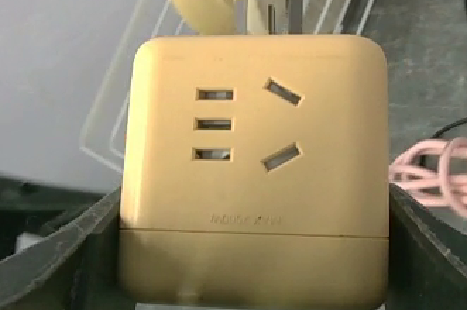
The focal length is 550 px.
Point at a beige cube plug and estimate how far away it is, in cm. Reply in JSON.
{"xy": [253, 195], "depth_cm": 11.5}
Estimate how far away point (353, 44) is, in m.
0.122
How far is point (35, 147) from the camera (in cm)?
76.4
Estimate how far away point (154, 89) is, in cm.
12.0
